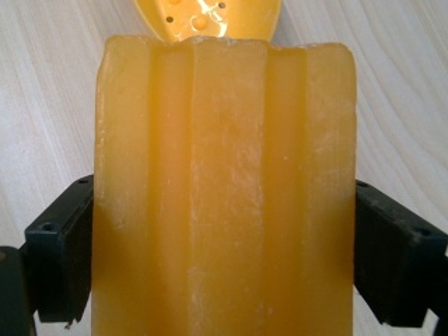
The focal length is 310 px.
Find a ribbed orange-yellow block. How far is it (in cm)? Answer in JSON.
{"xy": [223, 226], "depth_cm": 7.3}
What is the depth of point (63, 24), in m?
0.196
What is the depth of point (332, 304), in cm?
7.4
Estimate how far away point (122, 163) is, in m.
0.075
